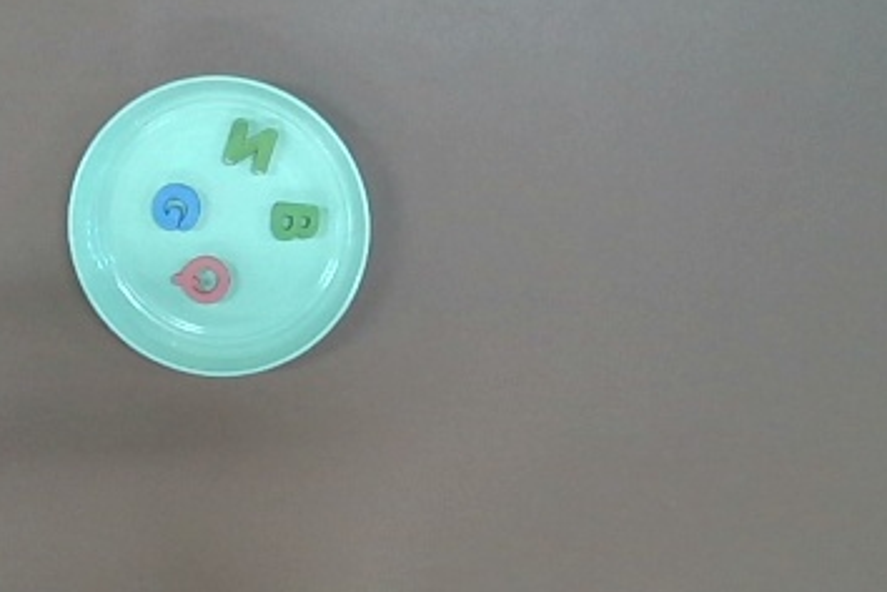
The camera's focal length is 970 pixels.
Planning a pinch grasp on the green plate at [216, 196]: how wide is it, in cm? 19.7 centimetres
